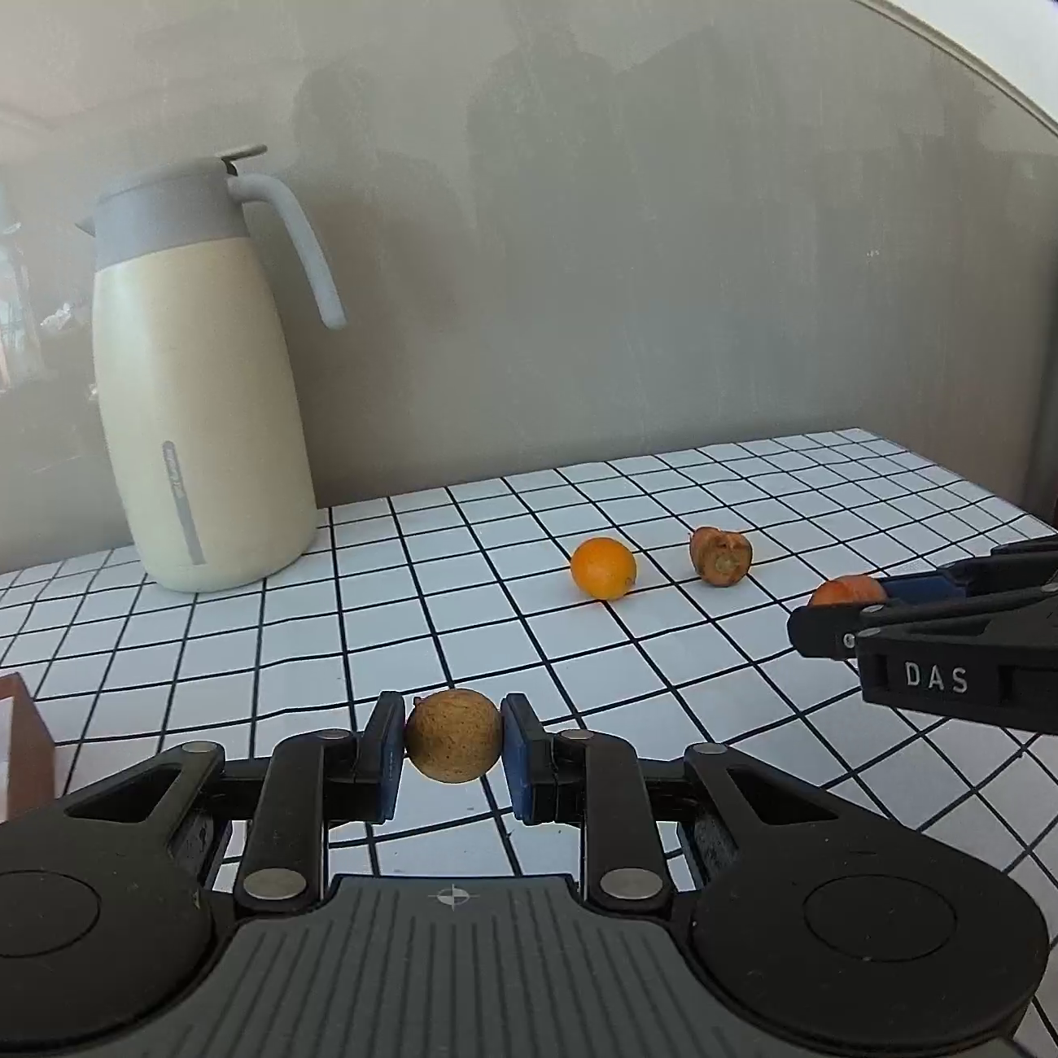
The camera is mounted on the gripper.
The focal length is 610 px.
[request] Does the cream thermal jug fall inside the left half of the frame?
[reply] yes
[request] If the small round tan fruit at column 454, row 736 were nudged slightly to the right from the camera's view, would the small round tan fruit at column 454, row 736 and the cream thermal jug end up closer together or further apart?
[reply] further apart
[request] If the picture loses rows of pixels from its top, does the small round tan fruit at column 454, row 736 outlast the cream thermal jug?
[reply] yes
[request] A gripper starting at the camera moves straight at a fixed speed. Which of the cream thermal jug or the small round tan fruit at column 454, row 736 takes more time to reach?
[reply] the cream thermal jug
[request] Suppose the small round tan fruit at column 454, row 736 and the cream thermal jug were aligned directly in front of the lens, one behind the other. Which would hide the other, the cream thermal jug or the small round tan fruit at column 454, row 736?
[reply] the small round tan fruit
